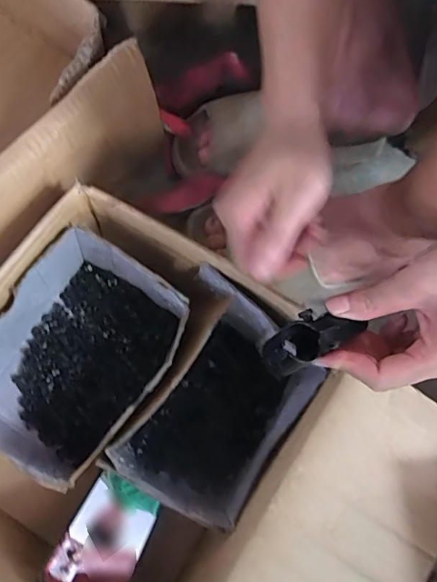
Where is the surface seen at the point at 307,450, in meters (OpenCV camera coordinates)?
(0.067, 0.128, 0.391)

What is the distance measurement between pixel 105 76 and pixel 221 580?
0.466 m

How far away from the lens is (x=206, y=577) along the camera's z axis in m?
0.370

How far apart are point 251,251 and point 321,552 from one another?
0.239 metres

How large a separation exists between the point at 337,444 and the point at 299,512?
6.2 centimetres

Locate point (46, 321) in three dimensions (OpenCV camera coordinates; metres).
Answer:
(-0.195, 0.035, 0.507)

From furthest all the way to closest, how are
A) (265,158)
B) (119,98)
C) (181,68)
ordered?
1. (181,68)
2. (119,98)
3. (265,158)

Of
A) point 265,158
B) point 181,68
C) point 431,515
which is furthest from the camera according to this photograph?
point 181,68

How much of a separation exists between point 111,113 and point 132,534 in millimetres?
422

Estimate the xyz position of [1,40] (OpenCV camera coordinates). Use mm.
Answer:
(-288, -327, 601)

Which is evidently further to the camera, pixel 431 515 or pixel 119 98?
pixel 119 98

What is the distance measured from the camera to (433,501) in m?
0.417

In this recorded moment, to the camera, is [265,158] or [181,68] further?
[181,68]

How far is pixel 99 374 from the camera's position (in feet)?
1.604

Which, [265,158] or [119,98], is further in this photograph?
[119,98]

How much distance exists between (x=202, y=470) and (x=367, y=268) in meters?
0.279

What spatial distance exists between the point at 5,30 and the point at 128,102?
0.245 metres

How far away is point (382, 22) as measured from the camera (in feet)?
1.669

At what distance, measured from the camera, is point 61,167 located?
0.481 metres

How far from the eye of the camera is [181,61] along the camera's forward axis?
762 millimetres

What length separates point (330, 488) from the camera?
392mm

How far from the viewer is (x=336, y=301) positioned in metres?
0.361

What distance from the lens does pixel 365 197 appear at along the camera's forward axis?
19.34 inches
